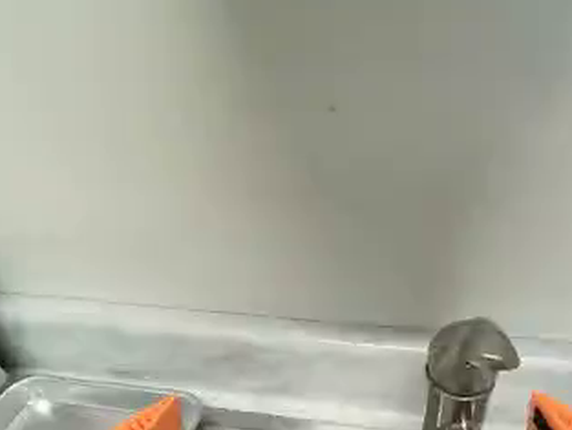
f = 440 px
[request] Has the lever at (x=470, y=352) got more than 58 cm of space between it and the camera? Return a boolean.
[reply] false
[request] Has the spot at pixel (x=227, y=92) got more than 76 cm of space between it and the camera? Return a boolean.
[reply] false
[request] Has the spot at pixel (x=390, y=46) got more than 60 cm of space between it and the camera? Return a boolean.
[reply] false
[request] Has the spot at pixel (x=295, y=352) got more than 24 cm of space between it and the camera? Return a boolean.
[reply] true
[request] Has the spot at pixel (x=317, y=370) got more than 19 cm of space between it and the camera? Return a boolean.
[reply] true
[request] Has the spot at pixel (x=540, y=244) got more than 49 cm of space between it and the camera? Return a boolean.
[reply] false
